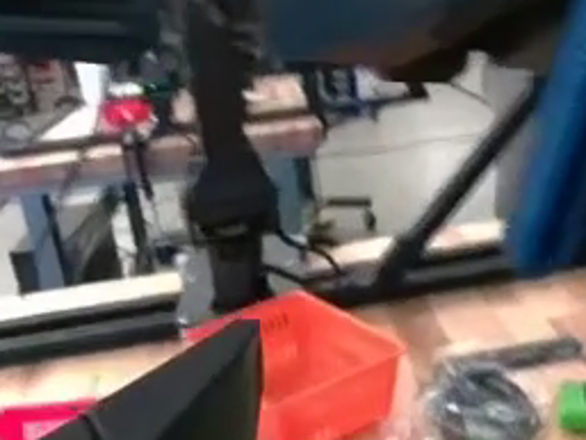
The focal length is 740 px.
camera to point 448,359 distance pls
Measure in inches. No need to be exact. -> about 25 in
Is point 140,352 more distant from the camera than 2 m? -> no
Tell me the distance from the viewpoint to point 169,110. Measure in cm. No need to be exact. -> about 196 cm
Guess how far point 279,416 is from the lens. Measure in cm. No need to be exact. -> about 50 cm
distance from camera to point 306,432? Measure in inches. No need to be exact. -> about 20 in
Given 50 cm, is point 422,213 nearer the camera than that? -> no
